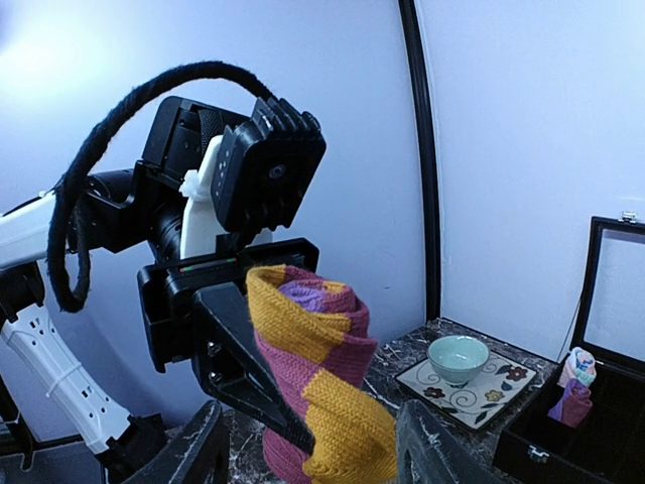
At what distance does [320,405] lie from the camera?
0.10m

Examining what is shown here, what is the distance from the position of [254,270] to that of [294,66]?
61.3cm

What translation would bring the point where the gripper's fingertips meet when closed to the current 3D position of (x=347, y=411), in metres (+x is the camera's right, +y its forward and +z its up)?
(0.011, 0.008, -0.002)

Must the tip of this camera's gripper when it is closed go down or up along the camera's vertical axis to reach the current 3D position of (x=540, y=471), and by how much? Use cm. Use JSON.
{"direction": "down", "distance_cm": 24.2}

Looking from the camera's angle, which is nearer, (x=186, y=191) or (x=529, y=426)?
(x=186, y=191)

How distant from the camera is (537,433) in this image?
0.38m

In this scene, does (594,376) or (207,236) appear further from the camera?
(594,376)

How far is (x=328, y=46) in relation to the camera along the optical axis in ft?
2.13

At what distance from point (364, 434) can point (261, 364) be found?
0.155 ft

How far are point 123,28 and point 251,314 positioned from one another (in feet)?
1.95

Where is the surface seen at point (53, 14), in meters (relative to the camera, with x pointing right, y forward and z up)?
(-0.437, 0.379, 0.385)

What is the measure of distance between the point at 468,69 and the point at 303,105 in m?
0.37

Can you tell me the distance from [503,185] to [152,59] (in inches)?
28.04

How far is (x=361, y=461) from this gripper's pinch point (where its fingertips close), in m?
0.03

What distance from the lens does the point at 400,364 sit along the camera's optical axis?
680 mm

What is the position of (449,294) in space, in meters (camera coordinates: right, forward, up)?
(0.358, 0.851, -0.136)

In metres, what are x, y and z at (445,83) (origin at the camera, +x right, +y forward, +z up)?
(0.309, 0.706, 0.371)

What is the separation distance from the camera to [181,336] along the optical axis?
0.16 m

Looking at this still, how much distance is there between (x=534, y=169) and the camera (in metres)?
0.56

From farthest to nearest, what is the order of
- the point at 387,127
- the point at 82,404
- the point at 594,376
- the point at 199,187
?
the point at 387,127 → the point at 594,376 → the point at 82,404 → the point at 199,187

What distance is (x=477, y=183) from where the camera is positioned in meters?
0.70

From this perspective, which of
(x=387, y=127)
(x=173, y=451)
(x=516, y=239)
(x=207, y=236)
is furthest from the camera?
(x=387, y=127)

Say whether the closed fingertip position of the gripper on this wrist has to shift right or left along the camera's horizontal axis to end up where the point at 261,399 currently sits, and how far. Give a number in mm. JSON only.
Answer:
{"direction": "left", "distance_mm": 24}

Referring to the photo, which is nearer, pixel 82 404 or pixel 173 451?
pixel 173 451

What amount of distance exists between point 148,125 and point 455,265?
742 millimetres

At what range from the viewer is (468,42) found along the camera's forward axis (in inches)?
24.15

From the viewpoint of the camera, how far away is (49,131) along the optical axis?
1.392ft
